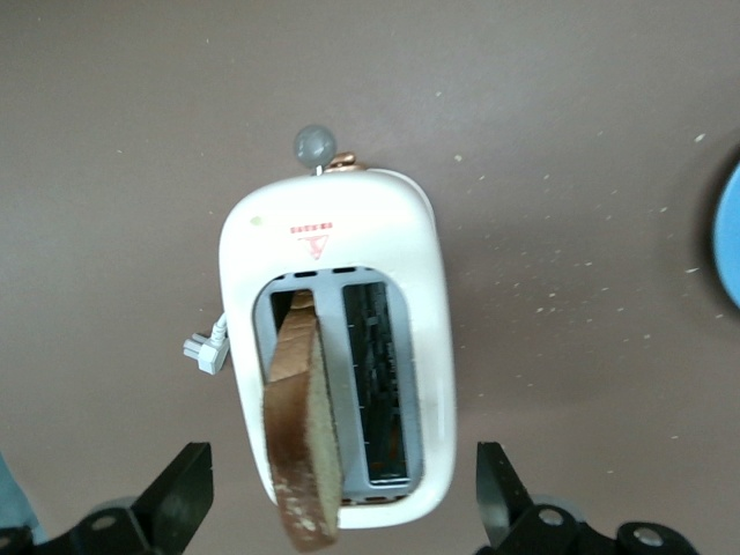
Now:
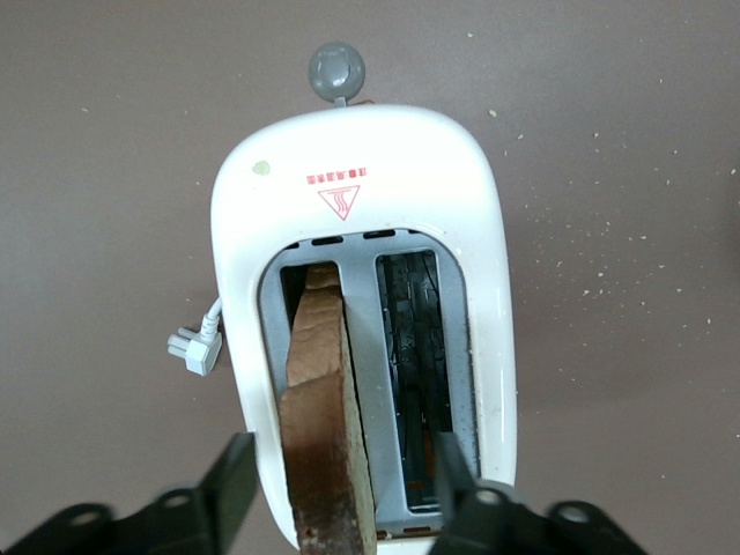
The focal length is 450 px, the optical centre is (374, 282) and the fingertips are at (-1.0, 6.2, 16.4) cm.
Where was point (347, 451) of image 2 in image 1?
[306, 427]
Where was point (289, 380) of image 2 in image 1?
[271, 378]
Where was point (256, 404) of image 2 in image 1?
[250, 395]
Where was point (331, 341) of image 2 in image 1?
[302, 350]
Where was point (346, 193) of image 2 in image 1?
[318, 240]
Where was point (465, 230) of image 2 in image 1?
[408, 268]
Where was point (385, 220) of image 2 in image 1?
[347, 260]
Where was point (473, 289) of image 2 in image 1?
[415, 313]
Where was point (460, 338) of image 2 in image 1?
[406, 349]
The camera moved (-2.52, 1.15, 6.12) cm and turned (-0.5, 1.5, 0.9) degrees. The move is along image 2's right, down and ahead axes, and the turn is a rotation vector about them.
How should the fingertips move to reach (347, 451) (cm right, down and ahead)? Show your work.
Same point in image 1: (306, 427)
Lens distortion: small
Corrected for the turn = (306, 427) rotated by (0.5, -1.5, -0.9) degrees = (296, 424)
Shift in x = 296 - 347 = -51 px
Pixels from centre = 296 - 374 = -78 px
Depth = (focal length * move right - pixels from centre * move ahead) / shift = (450 * (-2.52) - (-78) * 6.12) / (-51) = (-1134 - (-477.36)) / (-51) = -656.64 / (-51) = 12.9 cm
Right of the camera = (x - centre x) * depth / focal length = (347 - 374) * 12.9 / 450 = -0.8 cm
Down from the camera = (y - centre y) * depth / focal length = (451 - 282) * 12.9 / 450 = 4.8 cm
From the fingertips = (right, down, depth) - fingertips = (-0.8, 4.8, 12.9) - (-1.0, 6.2, 16.4) = (0.2, -1.4, -3.5) cm
Between the fingers? maybe
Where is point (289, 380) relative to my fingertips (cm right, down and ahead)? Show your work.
Same point in image 1: (271, 378)
Lens distortion: small
Corrected for the turn = (271, 378) rotated by (0.5, -1.5, -0.9) degrees = (260, 376)
Shift in x = 260 - 289 = -29 px
Pixels from centre = 260 - 374 = -114 px
Depth = (focal length * move right - pixels from centre * move ahead) / shift = (450 * (-2.52) - (-114) * 6.12) / (-29) = (-1134 - (-697.68)) / (-29) = -436.32 / (-29) = 15.0 cm
Right of the camera = (x - centre x) * depth / focal length = (289 - 374) * 15.0 / 450 = -2.8 cm
Down from the camera = (y - centre y) * depth / focal length = (380 - 282) * 15.0 / 450 = 3.3 cm
From the fingertips = (right, down, depth) - fingertips = (-2.8, 3.3, 15.0) - (-1.0, 6.2, 16.4) = (-1.8, -2.9, -1.4) cm
Between the fingers? no
